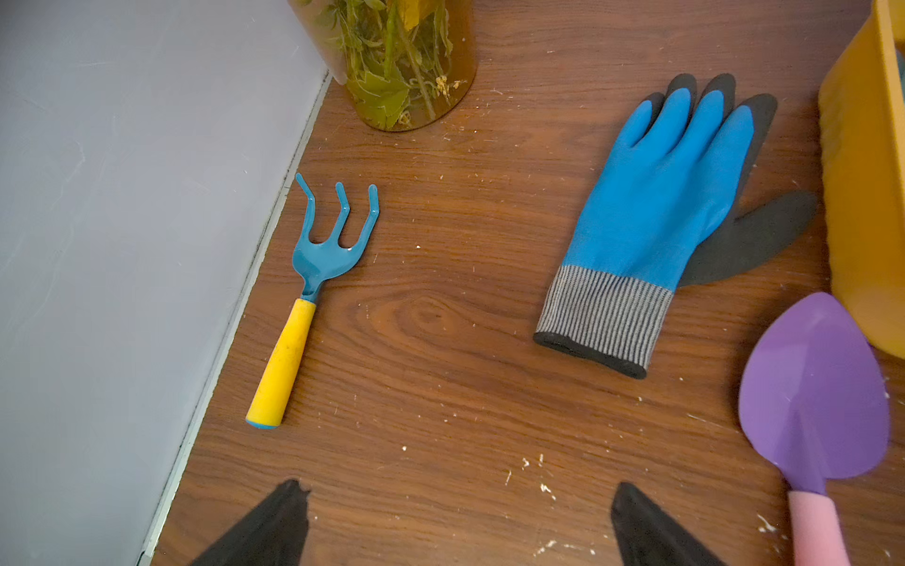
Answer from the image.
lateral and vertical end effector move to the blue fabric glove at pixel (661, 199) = 6.2 inches right, 1.9 inches up
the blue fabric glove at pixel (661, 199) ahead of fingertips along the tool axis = 7.3 inches
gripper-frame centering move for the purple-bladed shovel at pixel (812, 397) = 8.7 inches right, 1.8 inches down
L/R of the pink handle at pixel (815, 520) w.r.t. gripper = Right
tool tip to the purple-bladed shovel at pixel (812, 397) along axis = 3.4 inches
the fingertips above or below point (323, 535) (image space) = Above
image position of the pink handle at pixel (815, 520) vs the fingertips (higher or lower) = Lower
